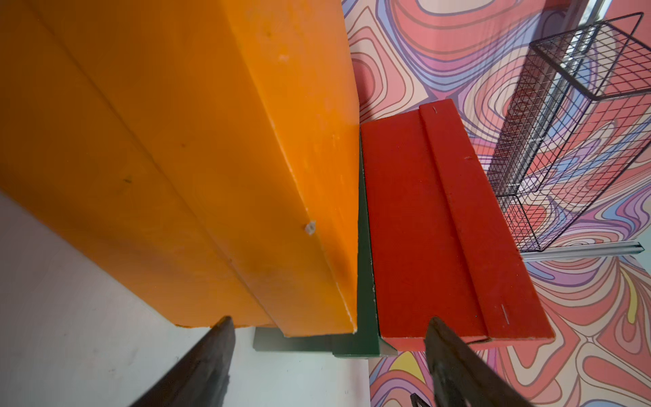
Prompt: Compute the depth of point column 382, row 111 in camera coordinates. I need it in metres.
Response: ~0.470 metres

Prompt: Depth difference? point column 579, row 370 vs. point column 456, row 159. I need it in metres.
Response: ~0.409 metres

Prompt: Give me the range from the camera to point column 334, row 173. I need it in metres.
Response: ~0.115 metres

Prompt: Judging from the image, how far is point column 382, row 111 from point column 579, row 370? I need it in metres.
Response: ~0.891 metres

